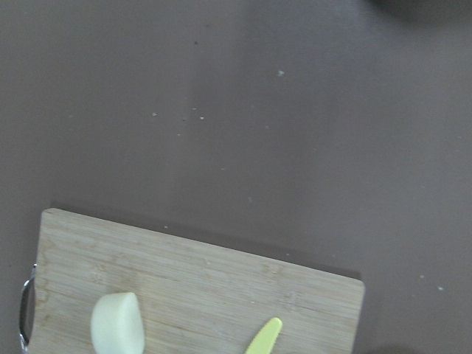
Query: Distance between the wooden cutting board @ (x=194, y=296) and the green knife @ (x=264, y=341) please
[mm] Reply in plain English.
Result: Around 79 millimetres, point to point.
